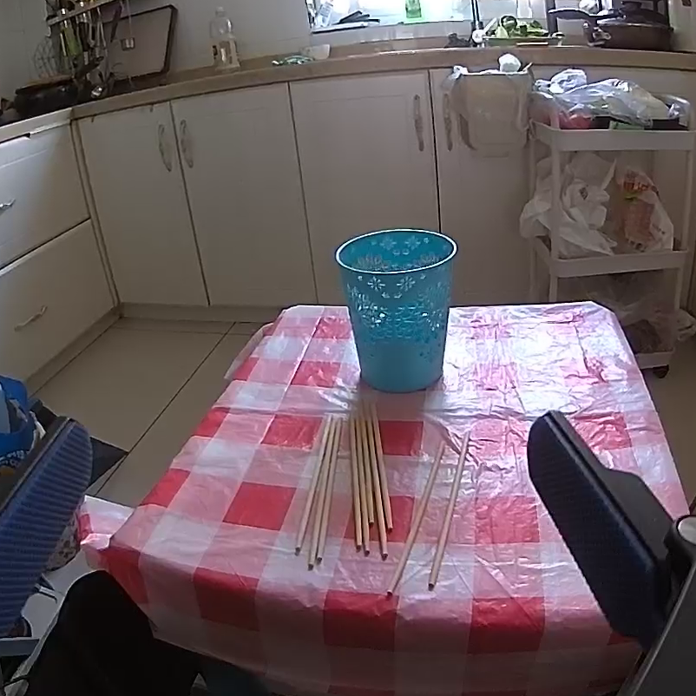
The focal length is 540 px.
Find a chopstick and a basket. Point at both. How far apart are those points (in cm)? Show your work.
Chopstick: at (436, 563), depth ≈ 36.7 cm
Basket: at (398, 273), depth ≈ 53.2 cm
Gap in the image plane ≈ 22.8 cm
Depth gap = 53.2 − 36.7 = 16.5 cm
Distance = √(gap in the image plane² + depth gap²) = √(22.8² + 16.5²) = 28.1 cm
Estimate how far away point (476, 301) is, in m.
1.447
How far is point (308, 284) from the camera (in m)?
1.587
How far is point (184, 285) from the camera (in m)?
1.715
